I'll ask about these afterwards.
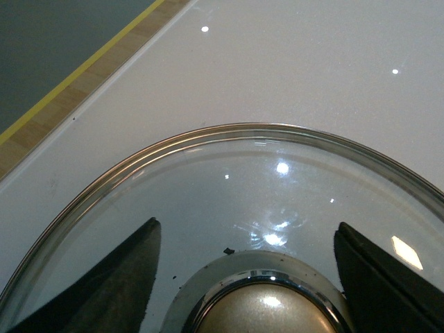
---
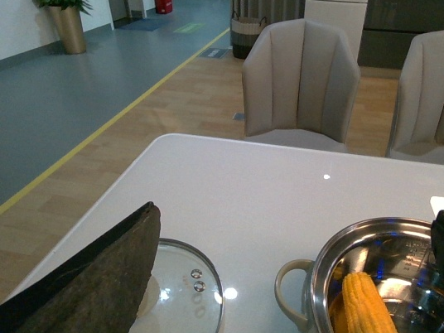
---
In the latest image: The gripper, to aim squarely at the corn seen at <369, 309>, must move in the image down.
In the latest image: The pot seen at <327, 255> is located 29.0 cm from the end effector's fingertips.
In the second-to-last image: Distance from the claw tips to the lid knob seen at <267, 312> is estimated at 3.6 cm.
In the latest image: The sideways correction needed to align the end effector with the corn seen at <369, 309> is 9.8 cm to the right.
